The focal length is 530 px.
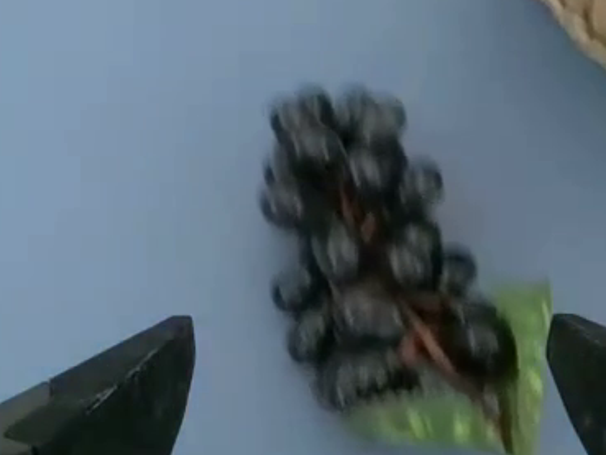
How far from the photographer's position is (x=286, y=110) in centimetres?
19.7

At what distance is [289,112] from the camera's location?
0.640 feet

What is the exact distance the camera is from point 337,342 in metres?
0.162

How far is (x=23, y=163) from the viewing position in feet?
0.798

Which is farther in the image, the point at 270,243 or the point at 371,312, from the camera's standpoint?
the point at 270,243

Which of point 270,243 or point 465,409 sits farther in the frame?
point 270,243

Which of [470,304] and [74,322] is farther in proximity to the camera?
[74,322]

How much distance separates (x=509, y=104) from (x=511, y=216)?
0.055m

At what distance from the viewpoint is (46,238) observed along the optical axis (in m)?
0.226

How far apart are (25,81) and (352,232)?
0.193m

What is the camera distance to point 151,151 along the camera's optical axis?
239 millimetres

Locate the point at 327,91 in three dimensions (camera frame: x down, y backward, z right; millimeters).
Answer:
(-62, -242, 11)

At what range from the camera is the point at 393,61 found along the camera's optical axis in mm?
245

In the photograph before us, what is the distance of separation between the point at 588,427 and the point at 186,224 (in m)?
0.169

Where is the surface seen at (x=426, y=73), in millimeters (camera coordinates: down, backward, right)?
(-70, -241, 56)

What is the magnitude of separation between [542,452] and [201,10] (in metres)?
0.247

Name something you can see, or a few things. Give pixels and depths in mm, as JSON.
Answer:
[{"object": "green leaf", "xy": [459, 406], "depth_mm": 145}]

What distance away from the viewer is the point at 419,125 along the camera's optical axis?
22.9 cm
